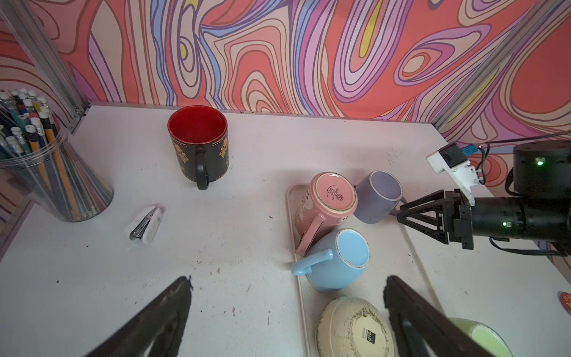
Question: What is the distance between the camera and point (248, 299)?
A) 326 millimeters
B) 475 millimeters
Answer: A)

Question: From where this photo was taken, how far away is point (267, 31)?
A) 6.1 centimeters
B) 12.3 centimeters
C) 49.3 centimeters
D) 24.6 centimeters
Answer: C)

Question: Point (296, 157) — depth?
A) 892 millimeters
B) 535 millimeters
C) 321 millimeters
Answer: B)

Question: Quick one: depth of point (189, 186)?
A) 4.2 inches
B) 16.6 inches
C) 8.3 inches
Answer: B)

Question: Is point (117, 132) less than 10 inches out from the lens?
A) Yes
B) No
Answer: B)

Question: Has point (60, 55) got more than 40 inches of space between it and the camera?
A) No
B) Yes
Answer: A)

